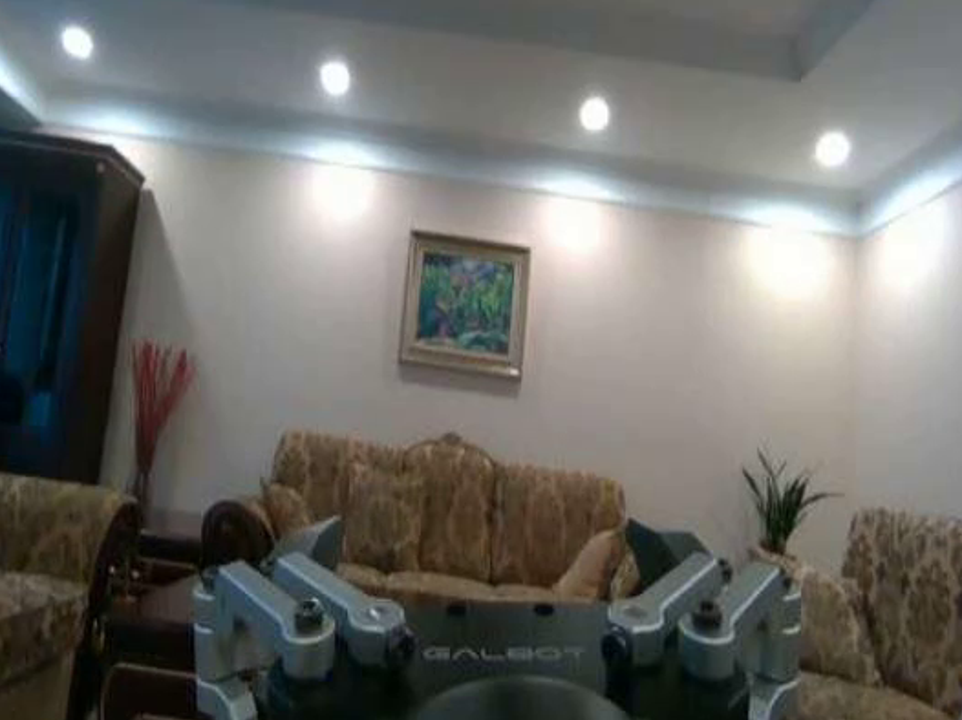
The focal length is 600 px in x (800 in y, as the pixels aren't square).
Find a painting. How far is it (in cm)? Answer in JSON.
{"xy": [465, 302], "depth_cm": 382.6}
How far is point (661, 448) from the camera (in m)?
3.737
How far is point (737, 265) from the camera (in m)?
3.897
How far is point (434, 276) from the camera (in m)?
3.839
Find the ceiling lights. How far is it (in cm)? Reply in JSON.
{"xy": [597, 114], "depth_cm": 349.9}
